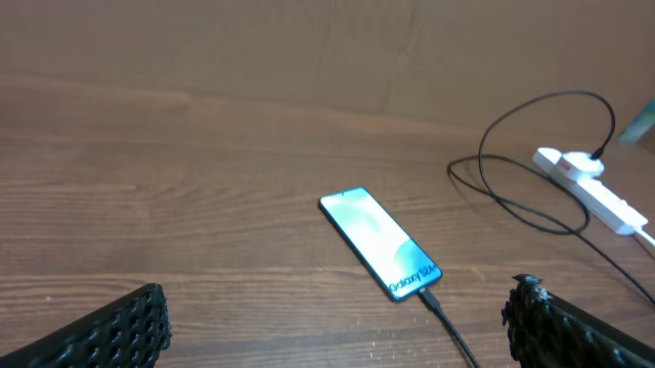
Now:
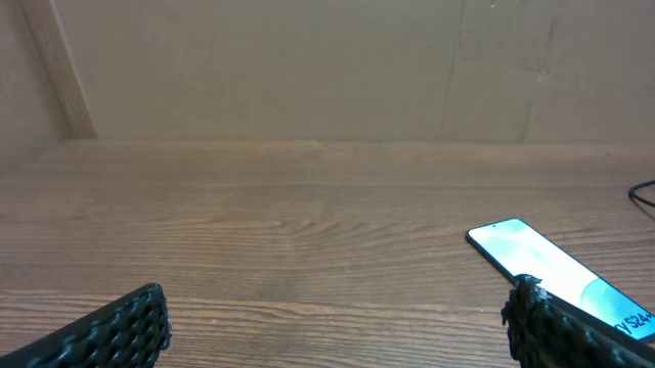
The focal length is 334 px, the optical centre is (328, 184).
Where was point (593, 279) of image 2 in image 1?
[406, 240]
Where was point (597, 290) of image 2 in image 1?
[406, 249]
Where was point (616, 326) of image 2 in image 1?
[412, 277]
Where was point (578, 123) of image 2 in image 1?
[425, 102]
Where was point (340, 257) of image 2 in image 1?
[198, 224]
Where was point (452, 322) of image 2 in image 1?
[295, 281]
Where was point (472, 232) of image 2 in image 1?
[323, 200]
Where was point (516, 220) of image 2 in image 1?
[361, 189]
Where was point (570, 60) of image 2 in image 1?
[424, 47]
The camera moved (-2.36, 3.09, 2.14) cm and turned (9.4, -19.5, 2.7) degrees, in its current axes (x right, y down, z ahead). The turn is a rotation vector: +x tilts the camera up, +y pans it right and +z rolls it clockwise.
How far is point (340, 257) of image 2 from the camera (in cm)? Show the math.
Same point in image 1: (198, 224)
Lens distortion: small
Without the rotation = (198, 224) rotated by (-9.4, 19.5, -2.7) degrees = (319, 280)
Parallax in y = 280 − 257 = 23 px
Pixels from centre = 280 − 184 = 96 px
Depth = (focal length × move down − pixels from centre × move ahead) / parallax = (334 × 3.09 − 96 × 2.14) / 23 = (1032.06 − 205.44) / 23 = 826.62 / 23 = 35.9 cm
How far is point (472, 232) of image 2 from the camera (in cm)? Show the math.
Same point in image 1: (323, 200)
Lens distortion: small
Without the rotation = (323, 200) rotated by (-9.4, 19.5, -2.7) degrees = (444, 256)
Parallax in x = 444 − 472 = -28 px
Pixels from centre = 444 − 328 = 116 px
Depth = (focal length × move right − pixels from centre × move ahead) / parallax = (334 × (-2.36) − 116 × 2.14) / (-28) = (-788.24 − 248.24) / (-28) = -1036.48 / (-28) = 37.0 cm
